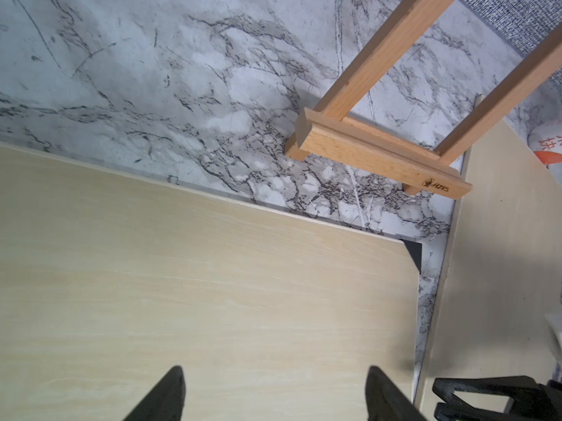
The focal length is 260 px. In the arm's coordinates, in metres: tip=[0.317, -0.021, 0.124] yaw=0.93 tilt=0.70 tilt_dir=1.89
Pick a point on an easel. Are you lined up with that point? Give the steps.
Easel: at (371, 154)
Spot straight below the gripper: (207, 316)
Gap right in the image: about 0.116 m
Gap up in the image: about 0.117 m
Image right, in the arm's axes = (cos(yaw), sin(yaw)) = (cos(0.93), sin(0.93)) = (0.598, 0.802)
Image up, in the arm's axes = (-sin(yaw), cos(yaw)) = (-0.802, 0.598)
Move = gap right * image right + gap up * image up = 0.116 * (0.598, 0.802) + 0.117 * (-0.802, 0.598) = (-0.024, 0.163) m
Goal = tip + move = (0.317, -0.021) + (-0.024, 0.163) = (0.293, 0.142) m
Length of the move = sqrt((-0.024)^2 + 0.163^2) = 0.165 m
Lined up (within 0.02 m)? 0.165 >= 0.02, so no
